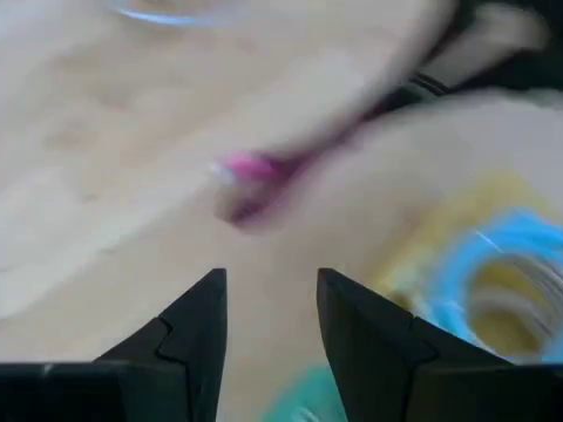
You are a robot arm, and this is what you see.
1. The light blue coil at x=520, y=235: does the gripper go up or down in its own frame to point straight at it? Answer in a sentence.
Go down.
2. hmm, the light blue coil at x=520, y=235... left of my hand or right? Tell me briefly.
Looks like right.
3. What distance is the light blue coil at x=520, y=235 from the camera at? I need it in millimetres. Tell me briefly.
Depth: 302 millimeters.
